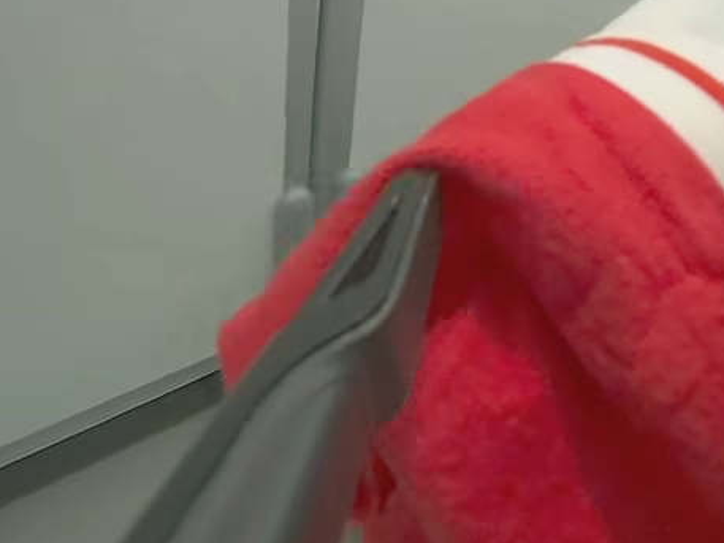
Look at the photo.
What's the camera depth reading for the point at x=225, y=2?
around 63.7cm

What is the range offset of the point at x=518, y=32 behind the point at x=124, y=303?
around 15.4cm

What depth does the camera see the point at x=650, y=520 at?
around 10.5cm

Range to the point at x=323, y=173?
around 79.6cm

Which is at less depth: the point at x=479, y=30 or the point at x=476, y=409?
the point at x=476, y=409

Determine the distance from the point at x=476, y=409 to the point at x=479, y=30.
around 78.1cm

